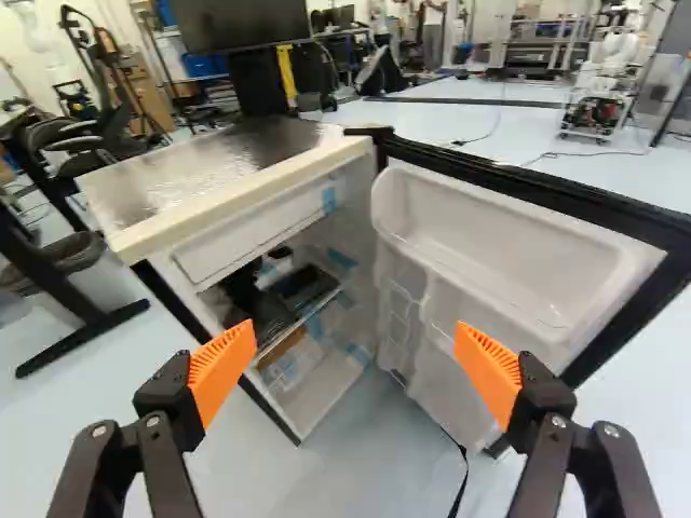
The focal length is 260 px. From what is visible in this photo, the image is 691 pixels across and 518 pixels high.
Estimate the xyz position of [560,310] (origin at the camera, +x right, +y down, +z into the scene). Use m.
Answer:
(0.286, 0.057, 0.357)

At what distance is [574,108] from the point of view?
2.384 metres

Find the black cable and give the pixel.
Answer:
(458, 500)

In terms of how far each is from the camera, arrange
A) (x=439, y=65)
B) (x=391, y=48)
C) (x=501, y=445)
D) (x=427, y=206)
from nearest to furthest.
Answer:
(x=427, y=206) → (x=501, y=445) → (x=391, y=48) → (x=439, y=65)

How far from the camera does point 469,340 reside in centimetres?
16.0

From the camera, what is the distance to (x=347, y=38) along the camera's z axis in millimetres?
4962

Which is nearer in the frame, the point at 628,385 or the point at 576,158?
the point at 628,385

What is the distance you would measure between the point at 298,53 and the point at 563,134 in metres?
3.553

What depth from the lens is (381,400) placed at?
2.868 feet

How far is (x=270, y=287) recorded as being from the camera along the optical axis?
2.652ft

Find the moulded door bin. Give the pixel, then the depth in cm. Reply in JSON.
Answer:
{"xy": [519, 269], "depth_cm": 39.1}

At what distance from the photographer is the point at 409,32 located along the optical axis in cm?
561.7

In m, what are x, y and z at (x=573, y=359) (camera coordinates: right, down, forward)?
(0.338, 0.140, 0.396)

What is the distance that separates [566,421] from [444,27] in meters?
8.230

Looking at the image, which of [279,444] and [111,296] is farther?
[111,296]

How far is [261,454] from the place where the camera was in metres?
0.781

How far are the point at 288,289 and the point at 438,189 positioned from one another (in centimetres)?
55.5

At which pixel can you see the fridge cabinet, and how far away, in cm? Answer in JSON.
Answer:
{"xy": [254, 166], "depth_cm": 41.5}

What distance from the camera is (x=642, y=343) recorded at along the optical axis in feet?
3.174

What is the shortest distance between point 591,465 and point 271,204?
492 mm
